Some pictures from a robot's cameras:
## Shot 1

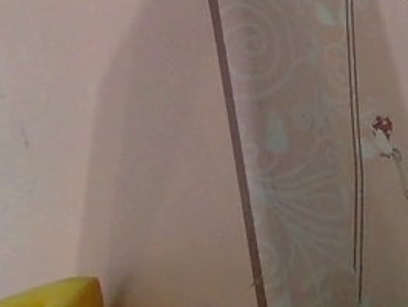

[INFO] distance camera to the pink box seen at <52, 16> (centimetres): 10.2
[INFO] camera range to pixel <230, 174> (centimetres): 7.9
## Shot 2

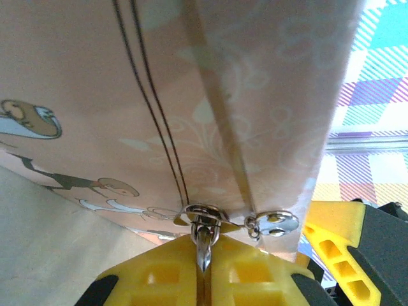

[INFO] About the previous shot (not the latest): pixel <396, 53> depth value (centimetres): 10.8
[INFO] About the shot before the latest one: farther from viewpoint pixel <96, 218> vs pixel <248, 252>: pixel <96, 218>
